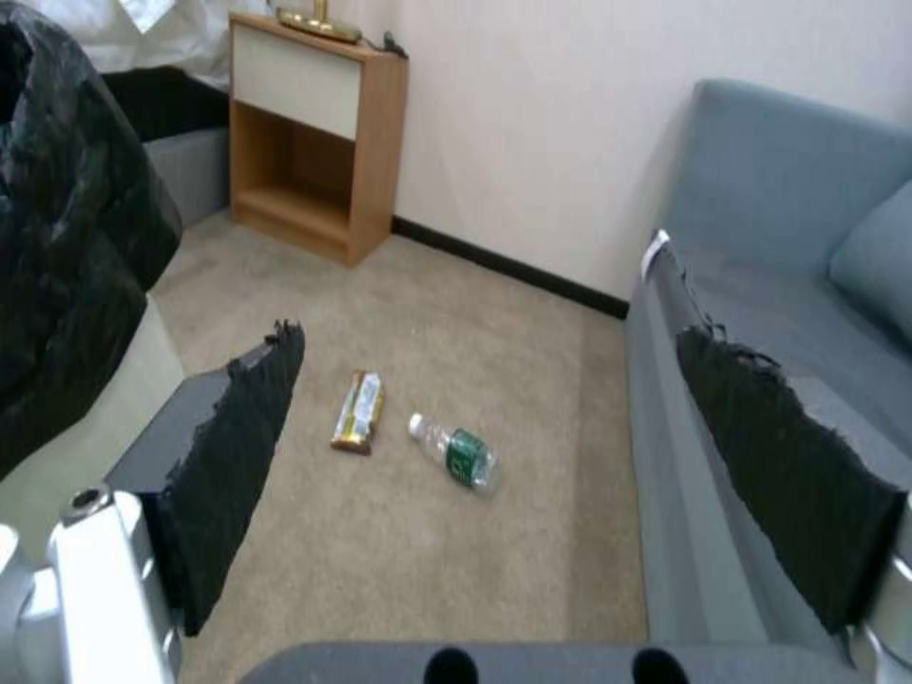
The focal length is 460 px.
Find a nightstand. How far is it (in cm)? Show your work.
Position in the image: (318, 103)
Edges: (230, 133), (399, 151)
Apparent size = √((399 - 230)² + (151 - 133)²) = 170 px
True size ≈ 48.8 cm
Distance = focal length × true size / apparent size = 460 × 48.8 / 170 = 132.0 cm
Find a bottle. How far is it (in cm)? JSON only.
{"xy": [457, 449], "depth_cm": 80.9}
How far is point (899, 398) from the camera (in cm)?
62.8
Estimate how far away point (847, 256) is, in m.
1.04
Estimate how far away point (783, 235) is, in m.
1.14
